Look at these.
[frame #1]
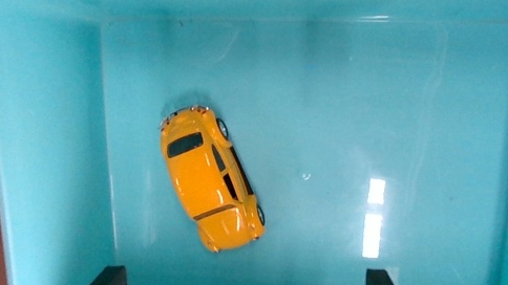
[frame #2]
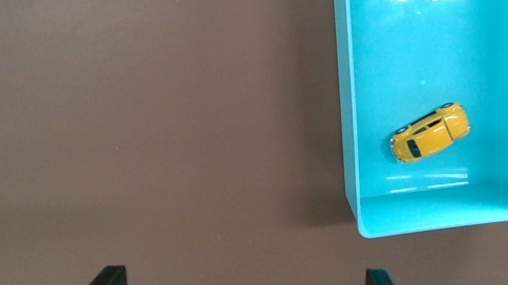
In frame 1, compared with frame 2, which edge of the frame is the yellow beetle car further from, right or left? right
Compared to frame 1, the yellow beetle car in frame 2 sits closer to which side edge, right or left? right
